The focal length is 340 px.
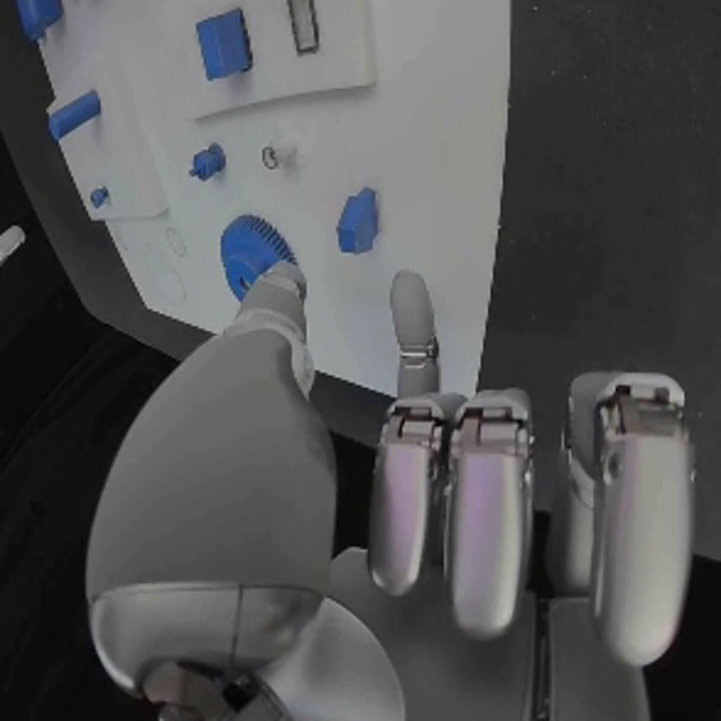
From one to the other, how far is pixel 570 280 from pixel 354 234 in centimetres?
10.5

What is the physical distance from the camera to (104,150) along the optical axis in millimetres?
202

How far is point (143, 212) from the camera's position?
229mm

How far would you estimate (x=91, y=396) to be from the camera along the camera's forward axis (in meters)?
0.882

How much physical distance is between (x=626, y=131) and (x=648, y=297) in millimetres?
66

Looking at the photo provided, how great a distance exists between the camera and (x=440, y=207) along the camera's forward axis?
14.6 centimetres

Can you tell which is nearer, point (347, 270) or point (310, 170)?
point (310, 170)

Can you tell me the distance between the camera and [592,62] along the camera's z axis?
84 mm

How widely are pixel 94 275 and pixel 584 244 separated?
24.26 inches

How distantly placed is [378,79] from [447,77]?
0.029 m

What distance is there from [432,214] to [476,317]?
0.053 m

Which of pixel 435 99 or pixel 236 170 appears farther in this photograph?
pixel 236 170

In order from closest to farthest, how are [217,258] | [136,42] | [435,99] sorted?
[435,99] < [136,42] < [217,258]

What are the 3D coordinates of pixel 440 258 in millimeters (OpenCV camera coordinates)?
(40, -42, 163)

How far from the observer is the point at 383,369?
0.778 feet

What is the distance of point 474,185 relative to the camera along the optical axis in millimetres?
132

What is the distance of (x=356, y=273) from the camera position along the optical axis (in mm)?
194

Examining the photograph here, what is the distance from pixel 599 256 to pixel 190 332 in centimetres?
38.4

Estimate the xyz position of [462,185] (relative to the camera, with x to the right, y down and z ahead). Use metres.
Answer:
(0.045, -0.062, 0.134)

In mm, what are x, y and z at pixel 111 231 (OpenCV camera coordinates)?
(-281, -117, 304)

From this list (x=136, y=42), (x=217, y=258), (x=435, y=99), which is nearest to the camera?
(x=435, y=99)

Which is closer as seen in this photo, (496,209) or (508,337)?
(496,209)

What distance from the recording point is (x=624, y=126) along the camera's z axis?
9.0 centimetres
